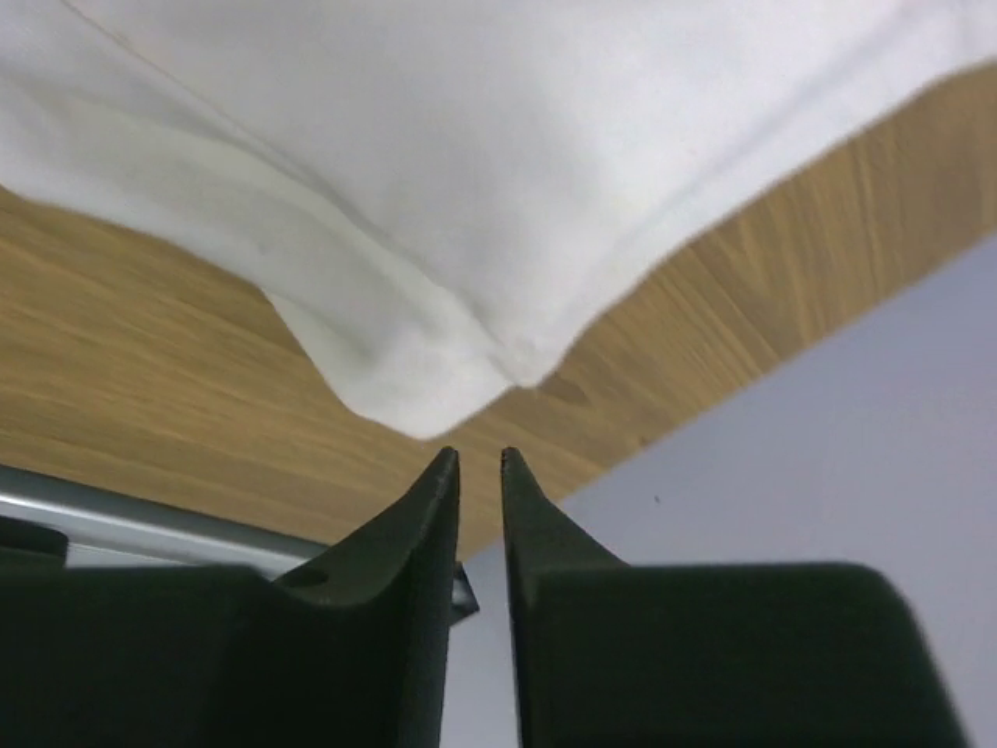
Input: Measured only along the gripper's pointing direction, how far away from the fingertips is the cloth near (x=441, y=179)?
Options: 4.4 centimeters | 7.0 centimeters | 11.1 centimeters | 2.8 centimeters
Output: 4.4 centimeters
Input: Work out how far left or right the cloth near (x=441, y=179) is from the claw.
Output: left by 0.8 centimeters
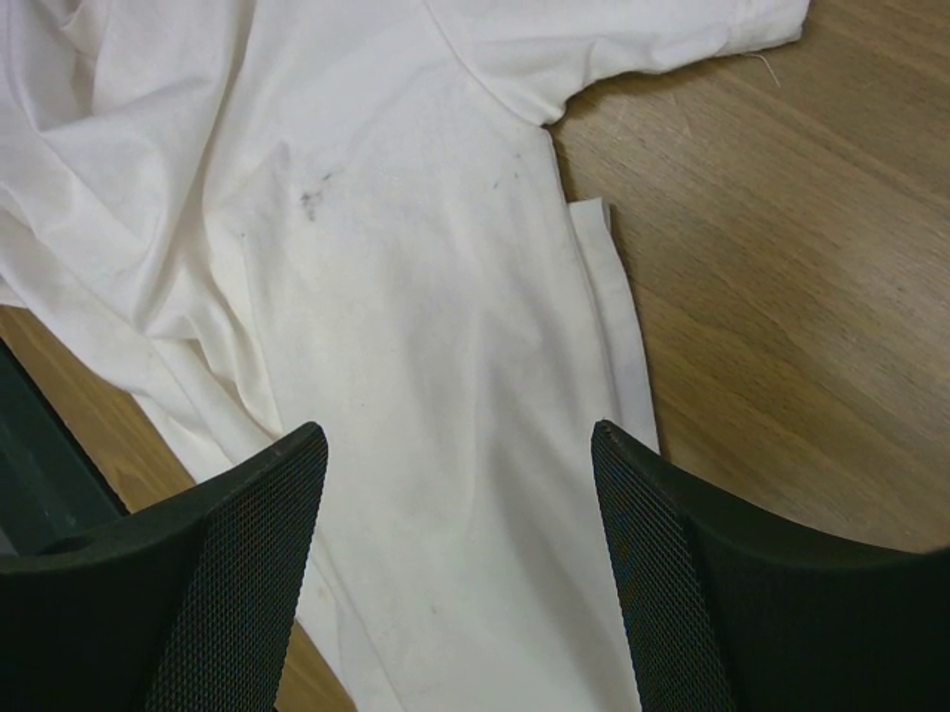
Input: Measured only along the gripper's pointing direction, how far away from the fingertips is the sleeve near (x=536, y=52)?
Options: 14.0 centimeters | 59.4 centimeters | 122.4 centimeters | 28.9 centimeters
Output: 14.0 centimeters
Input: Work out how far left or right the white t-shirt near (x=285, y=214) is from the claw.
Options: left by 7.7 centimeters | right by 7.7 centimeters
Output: left by 7.7 centimeters
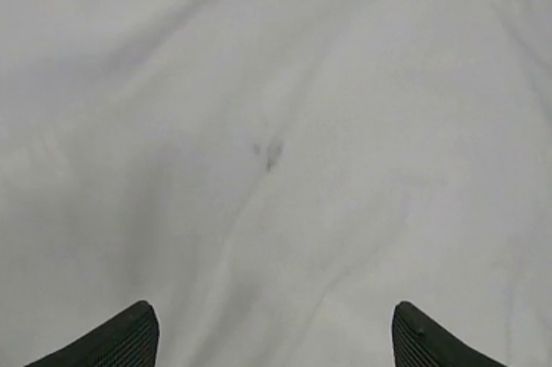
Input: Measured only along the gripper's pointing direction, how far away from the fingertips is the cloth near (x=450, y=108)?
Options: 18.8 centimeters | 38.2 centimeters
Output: 18.8 centimeters
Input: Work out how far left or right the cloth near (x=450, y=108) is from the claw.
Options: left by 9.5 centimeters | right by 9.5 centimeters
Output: right by 9.5 centimeters
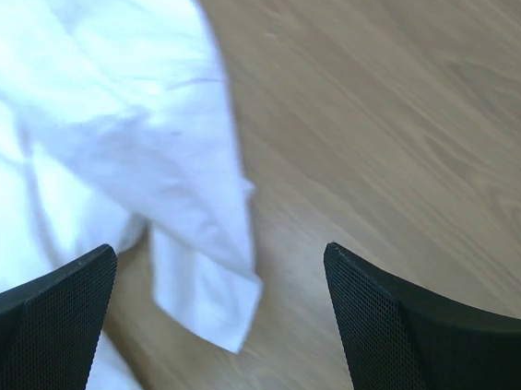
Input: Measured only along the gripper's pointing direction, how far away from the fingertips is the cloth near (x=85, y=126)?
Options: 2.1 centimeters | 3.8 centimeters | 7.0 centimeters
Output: 7.0 centimeters
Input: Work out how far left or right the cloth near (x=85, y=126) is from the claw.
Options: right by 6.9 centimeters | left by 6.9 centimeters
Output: left by 6.9 centimeters
